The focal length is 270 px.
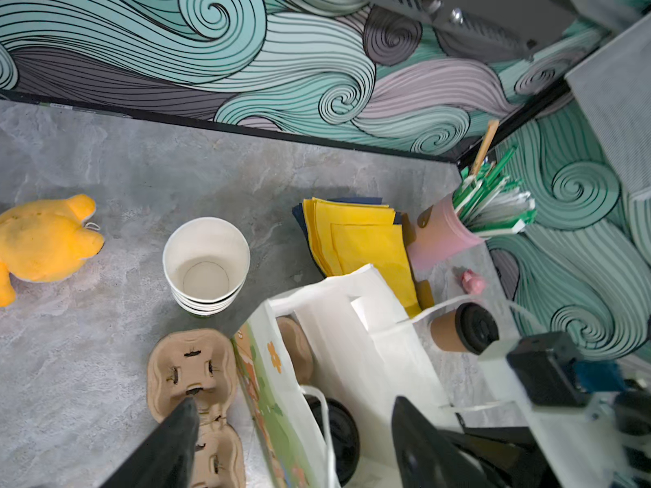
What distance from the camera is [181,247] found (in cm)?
28.9

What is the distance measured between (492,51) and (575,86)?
0.180m

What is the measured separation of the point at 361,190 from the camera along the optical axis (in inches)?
26.72

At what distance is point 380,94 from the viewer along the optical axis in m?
0.652

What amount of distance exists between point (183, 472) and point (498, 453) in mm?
234

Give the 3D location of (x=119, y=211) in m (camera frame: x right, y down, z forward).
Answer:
(-0.347, -0.052, 0.424)

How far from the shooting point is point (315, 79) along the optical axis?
0.577 m

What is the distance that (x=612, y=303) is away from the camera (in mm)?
649

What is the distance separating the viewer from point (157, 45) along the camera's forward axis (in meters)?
0.441

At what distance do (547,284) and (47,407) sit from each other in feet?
3.311

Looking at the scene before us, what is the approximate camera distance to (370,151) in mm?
764

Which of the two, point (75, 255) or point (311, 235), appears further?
point (311, 235)

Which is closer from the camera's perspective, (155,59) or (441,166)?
(155,59)

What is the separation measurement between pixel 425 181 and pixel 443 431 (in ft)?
2.117

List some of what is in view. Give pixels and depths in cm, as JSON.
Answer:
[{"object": "black lid", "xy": [464, 327], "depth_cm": 52.1}, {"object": "plush toy", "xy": [29, 241], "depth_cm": 29.6}]

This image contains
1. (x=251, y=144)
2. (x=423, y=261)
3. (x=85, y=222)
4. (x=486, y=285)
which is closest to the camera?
(x=85, y=222)

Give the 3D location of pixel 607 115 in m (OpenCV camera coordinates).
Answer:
(0.529, -0.228, 0.592)

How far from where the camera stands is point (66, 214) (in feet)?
1.087
